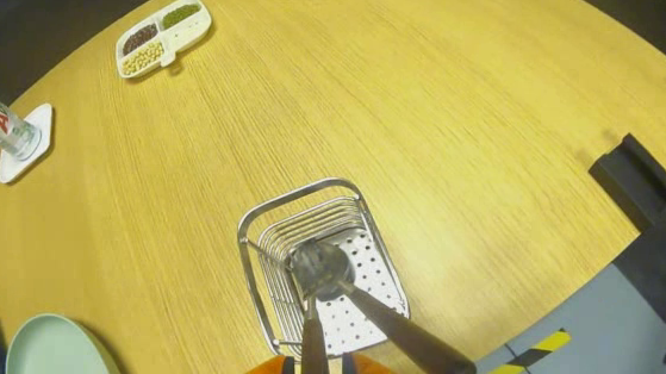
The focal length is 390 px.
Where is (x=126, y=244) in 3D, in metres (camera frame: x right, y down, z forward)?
(-0.212, 0.066, 0.359)

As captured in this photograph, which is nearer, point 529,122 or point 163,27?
point 529,122

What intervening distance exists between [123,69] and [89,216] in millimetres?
262

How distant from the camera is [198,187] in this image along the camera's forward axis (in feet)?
1.208

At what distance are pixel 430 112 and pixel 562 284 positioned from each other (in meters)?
0.199

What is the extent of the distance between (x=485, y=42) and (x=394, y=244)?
267 millimetres

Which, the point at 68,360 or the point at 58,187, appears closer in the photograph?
the point at 68,360

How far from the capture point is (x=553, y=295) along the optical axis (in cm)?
22.3

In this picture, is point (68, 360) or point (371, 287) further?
point (68, 360)

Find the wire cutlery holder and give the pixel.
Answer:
(373,269)

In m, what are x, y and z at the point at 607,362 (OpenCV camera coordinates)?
(0.675, 0.473, 0.681)

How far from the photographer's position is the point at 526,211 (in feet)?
0.858

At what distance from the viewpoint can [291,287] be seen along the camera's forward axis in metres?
0.262

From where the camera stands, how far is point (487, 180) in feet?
0.933

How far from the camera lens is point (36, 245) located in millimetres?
403

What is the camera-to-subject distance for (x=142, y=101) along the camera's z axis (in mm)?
469

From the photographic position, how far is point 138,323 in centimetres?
30.7
